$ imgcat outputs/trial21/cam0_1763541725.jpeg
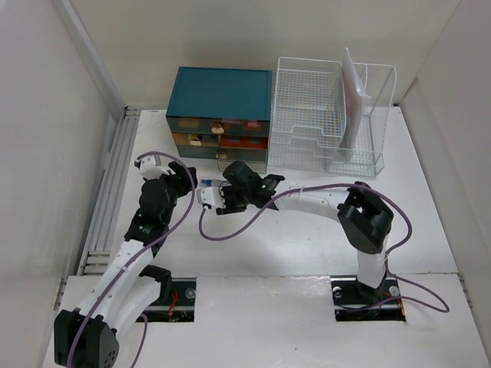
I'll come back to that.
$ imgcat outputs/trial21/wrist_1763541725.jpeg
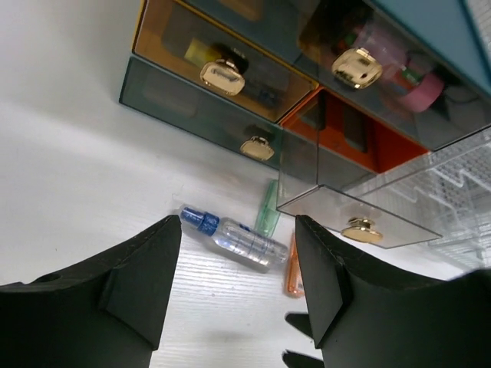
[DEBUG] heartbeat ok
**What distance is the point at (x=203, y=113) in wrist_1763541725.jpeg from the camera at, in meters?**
0.33 m

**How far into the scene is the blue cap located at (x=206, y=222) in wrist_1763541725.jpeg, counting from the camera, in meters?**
0.31 m

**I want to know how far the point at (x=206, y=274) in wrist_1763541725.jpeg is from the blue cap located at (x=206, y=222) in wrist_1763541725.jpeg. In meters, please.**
0.06 m

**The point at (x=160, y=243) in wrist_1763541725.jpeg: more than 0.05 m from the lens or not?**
yes

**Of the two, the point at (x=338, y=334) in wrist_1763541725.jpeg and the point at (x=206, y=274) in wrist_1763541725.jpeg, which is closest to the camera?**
the point at (x=338, y=334) in wrist_1763541725.jpeg

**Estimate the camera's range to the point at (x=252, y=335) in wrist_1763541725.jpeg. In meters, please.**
0.32 m

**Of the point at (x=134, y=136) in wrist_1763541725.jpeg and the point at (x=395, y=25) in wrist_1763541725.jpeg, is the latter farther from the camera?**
no

